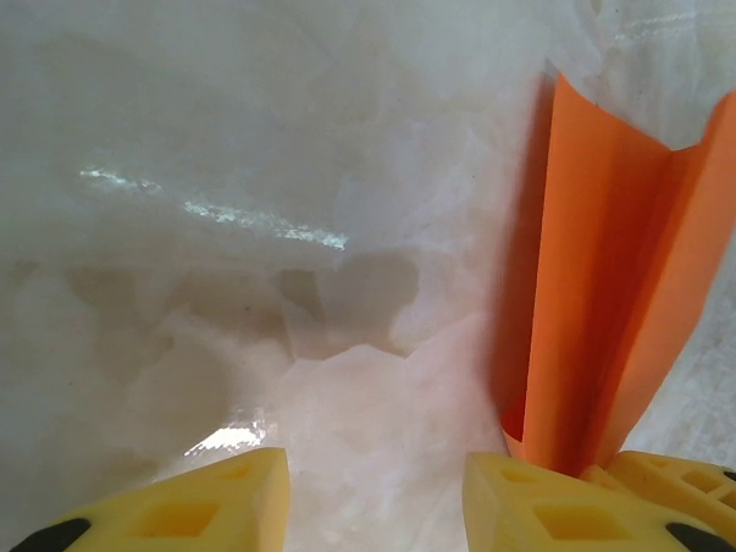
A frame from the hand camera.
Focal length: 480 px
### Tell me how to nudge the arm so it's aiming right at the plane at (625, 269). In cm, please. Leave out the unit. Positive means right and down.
[9.0, -0.5]

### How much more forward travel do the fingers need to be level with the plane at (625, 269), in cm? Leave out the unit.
9.1

